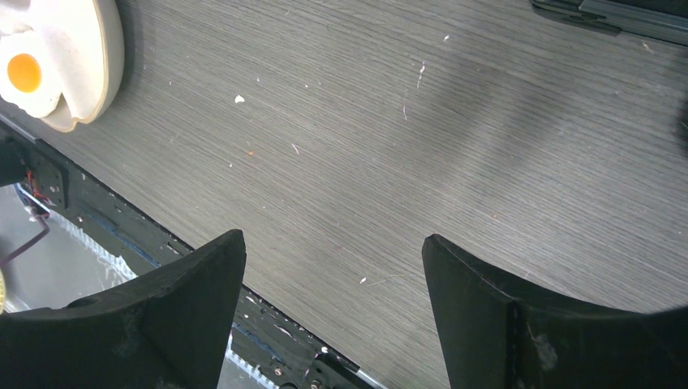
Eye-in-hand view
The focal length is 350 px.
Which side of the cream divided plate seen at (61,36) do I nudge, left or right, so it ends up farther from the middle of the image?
Right

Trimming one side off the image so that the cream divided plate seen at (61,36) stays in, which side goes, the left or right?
Right

